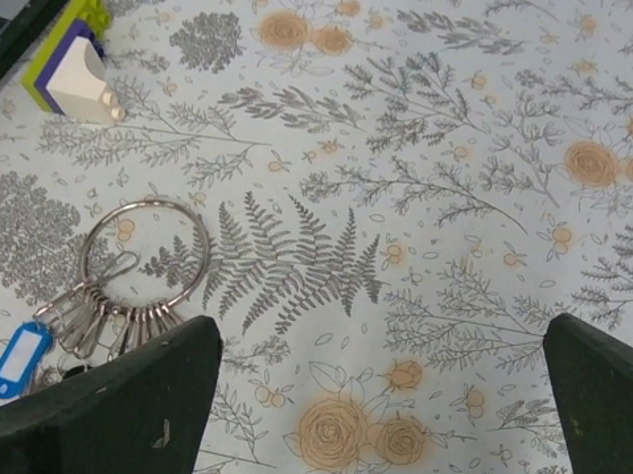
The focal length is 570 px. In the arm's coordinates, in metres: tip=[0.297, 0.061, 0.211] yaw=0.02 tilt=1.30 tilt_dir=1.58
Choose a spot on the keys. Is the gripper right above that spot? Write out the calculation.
Keys: at (20, 358)
Going straight down, the gripper lands at: (373, 431)
Error right in the image ≈ -0.213 m
Error up in the image ≈ 0.041 m
Image right, in the arm's axes = (cos(yaw), sin(yaw)) = (cos(0.02), sin(0.02)) = (1.000, 0.020)
Image up, in the arm's axes = (-sin(yaw), cos(yaw)) = (-0.020, 1.000)
Move = error right × image right + error up × image up = -0.213 × (1.000, 0.020) + 0.041 × (-0.020, 1.000) = (-0.214, 0.037) m
Goal = tip + move = (0.297, 0.061) + (-0.214, 0.037) = (0.083, 0.098) m
Length of the move = √((-0.214)² + 0.037²) = 0.217 m
Lined up (within 0.02 m)? 0.217 ≥ 0.02, so no
